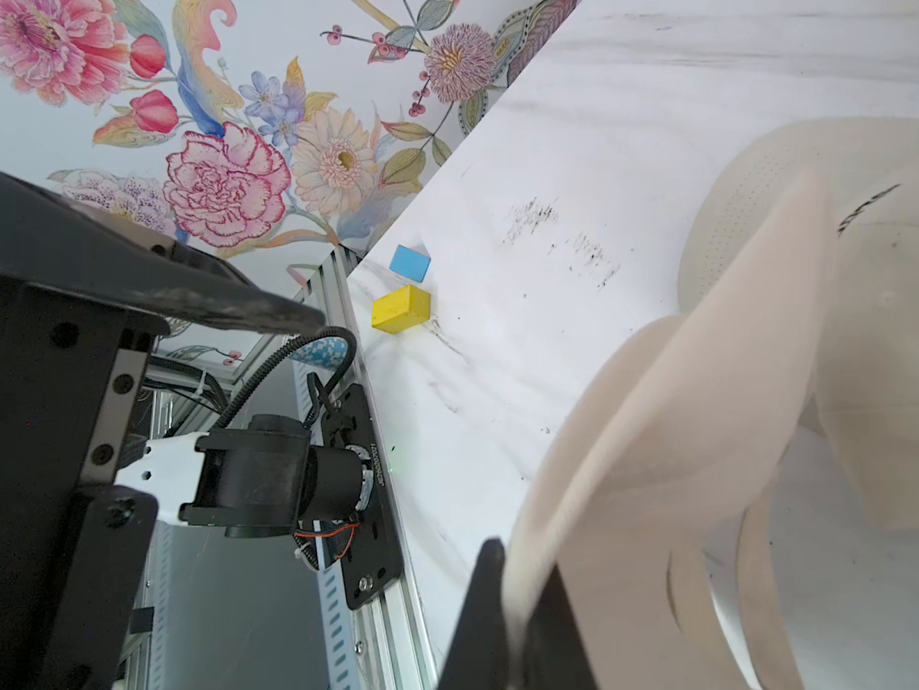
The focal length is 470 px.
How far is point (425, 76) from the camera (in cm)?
55.8
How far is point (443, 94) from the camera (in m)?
0.580
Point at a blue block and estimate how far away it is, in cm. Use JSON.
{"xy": [409, 263], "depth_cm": 51.9}
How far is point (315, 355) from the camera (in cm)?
53.6
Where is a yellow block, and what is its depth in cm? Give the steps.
Pixel: (400, 309)
Opposite edges: (372, 320), (430, 298)
Apparent span = sqrt((430 - 372)^2 + (320 - 298)^2) = 62 px
Real span ≈ 6.7 cm
Depth = focal length * real span / apparent span = 470 * 6.7 / 62 = 50.8 cm
